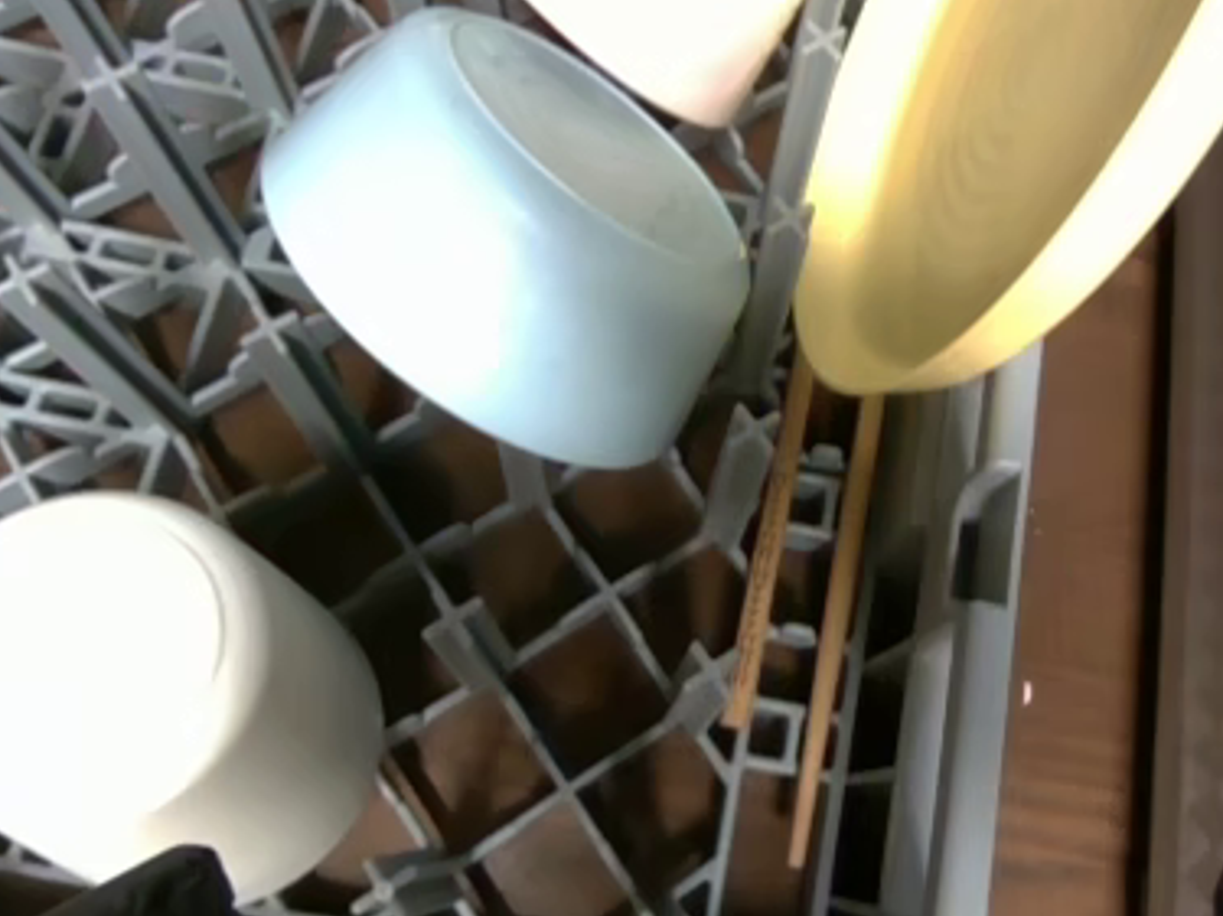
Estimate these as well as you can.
Query: Suppose someone at the camera is told the white cup near (138, 718) is rightward of the chopsticks near (830, 656). Were they told the truth?
Result: no
Query: After turning the image 90 degrees counterclockwise, is the chopsticks near (830, 656) below or above the white cup near (138, 718)?
Result: above
